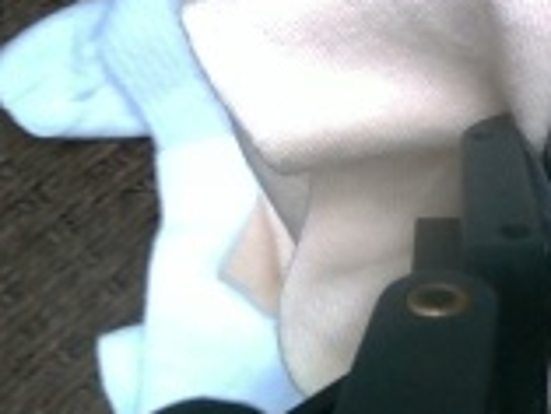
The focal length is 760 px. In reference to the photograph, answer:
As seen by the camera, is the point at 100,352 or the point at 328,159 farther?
the point at 100,352

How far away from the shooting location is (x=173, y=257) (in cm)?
24.7

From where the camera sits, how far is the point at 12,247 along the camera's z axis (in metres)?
0.261

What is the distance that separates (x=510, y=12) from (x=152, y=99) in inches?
6.46

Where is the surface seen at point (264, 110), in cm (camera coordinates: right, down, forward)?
(-0.1, -1.3, 10.5)

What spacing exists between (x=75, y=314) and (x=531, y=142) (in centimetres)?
18.6

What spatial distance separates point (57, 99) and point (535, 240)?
0.660 ft

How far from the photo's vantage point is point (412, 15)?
0.327ft

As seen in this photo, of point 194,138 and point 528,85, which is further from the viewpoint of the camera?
point 194,138

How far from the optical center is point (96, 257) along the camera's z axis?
10.30 inches

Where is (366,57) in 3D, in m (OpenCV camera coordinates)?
(0.013, -0.021, 0.105)

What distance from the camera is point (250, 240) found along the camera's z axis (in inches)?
9.30

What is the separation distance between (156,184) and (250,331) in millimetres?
58

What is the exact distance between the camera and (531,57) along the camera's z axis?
98 mm

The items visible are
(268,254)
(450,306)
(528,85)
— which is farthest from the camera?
(268,254)

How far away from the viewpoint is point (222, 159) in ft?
0.815

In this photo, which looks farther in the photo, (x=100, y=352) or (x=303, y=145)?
(x=100, y=352)

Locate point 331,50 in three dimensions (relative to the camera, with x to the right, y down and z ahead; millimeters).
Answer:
(8, -21, 104)

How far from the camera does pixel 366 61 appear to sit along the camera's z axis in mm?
105

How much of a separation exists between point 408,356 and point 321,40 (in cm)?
5.2

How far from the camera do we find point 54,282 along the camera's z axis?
26.1cm

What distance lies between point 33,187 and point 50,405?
0.218ft

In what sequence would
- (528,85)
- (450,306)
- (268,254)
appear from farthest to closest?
1. (268,254)
2. (528,85)
3. (450,306)
